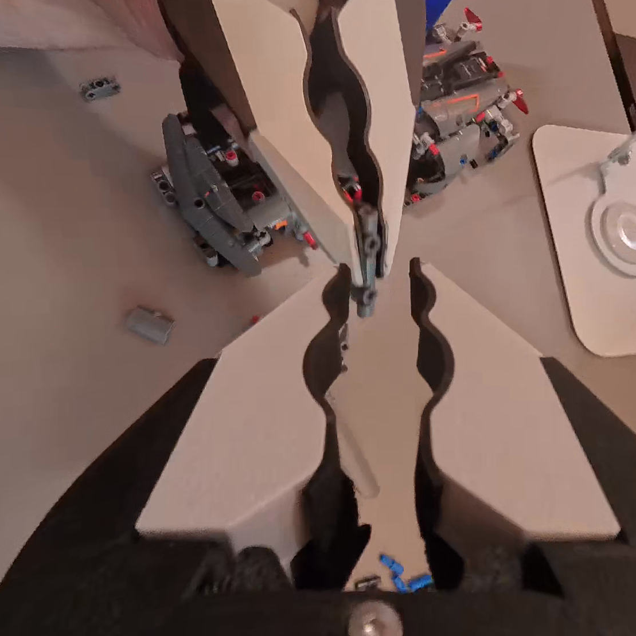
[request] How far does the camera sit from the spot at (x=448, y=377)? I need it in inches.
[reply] 3.5
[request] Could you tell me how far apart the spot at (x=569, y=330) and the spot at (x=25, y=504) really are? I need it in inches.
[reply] 15.2
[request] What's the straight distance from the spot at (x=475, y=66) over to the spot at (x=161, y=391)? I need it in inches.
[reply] 12.8
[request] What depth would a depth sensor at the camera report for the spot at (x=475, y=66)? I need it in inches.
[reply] 13.5
